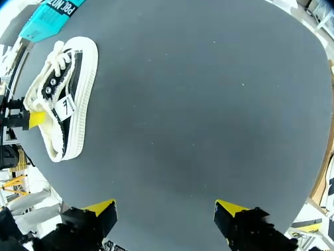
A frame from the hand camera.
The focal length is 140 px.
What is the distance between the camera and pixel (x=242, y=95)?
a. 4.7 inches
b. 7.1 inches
b
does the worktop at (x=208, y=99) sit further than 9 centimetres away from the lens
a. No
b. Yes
b
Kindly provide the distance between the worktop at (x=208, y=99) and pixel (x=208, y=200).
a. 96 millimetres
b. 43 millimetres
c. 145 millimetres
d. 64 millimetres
c
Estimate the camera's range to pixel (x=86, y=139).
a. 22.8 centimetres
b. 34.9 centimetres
a
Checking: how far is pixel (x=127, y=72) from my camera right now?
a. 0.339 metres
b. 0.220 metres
b
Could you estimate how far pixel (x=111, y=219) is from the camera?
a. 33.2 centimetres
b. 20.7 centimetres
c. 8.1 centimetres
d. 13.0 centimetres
c
